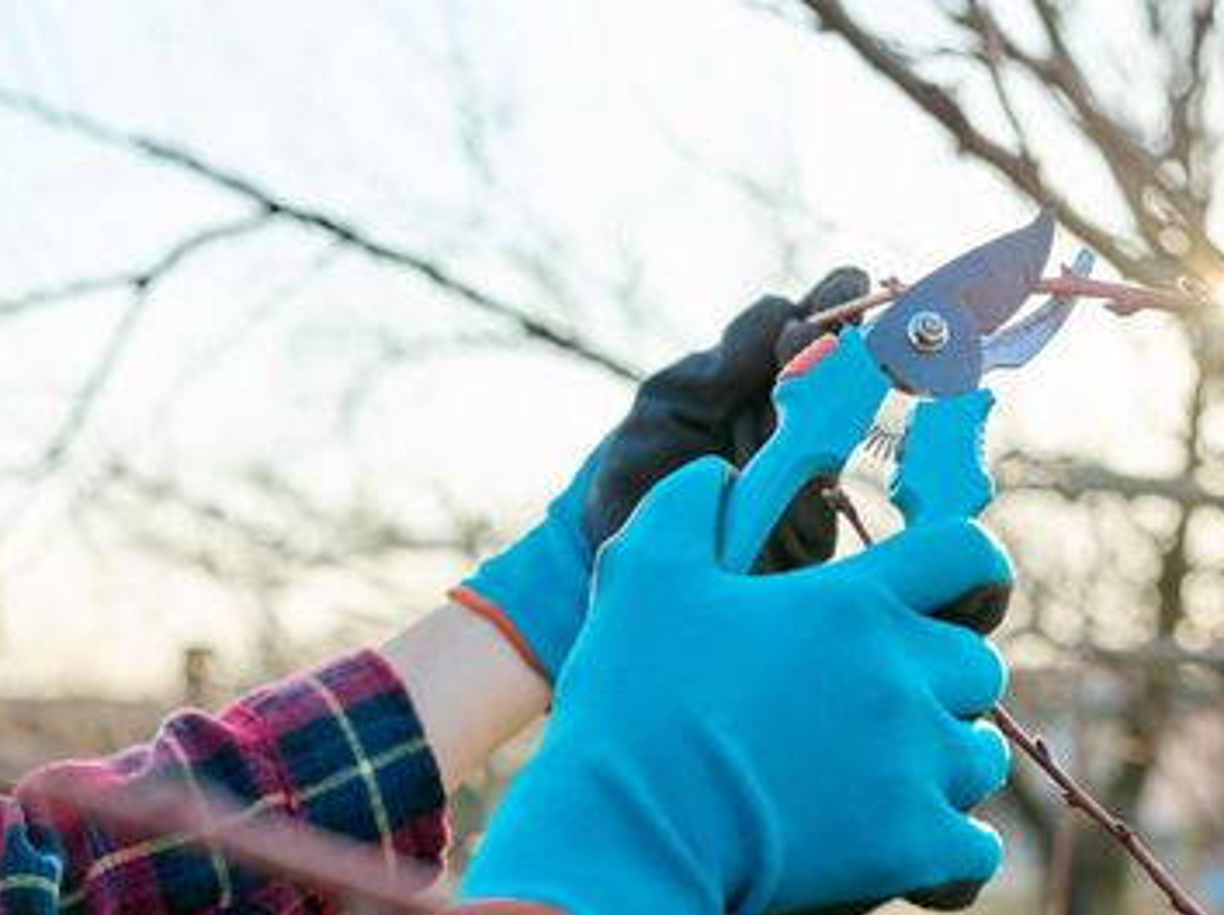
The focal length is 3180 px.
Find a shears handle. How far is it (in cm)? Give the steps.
Position in the image: (802, 438)
Edge pixels: (722, 563), (861, 337)
Size in pixels = √((861 - 722)² + (563 - 337)²) = 265 px
True size ≈ 7.5 cm
Depth = focal length · true size / size in pixels = 3180 · 7.5 / 265 = 90.0 cm
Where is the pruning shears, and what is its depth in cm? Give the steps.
Position in the image: (917, 365)
Edge pixels: (722, 549), (1090, 254)
Size in pixels = √((1090 - 722)² + (549 - 254)²) = 472 px
True size ≈ 13.5 cm
Depth = focal length · true size / size in pixels = 3180 · 13.5 / 472 = 91.0 cm
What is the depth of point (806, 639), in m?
0.822
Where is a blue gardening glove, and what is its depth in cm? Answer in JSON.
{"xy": [754, 743], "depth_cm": 80.8}
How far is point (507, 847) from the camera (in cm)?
78.5
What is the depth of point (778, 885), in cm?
81.9
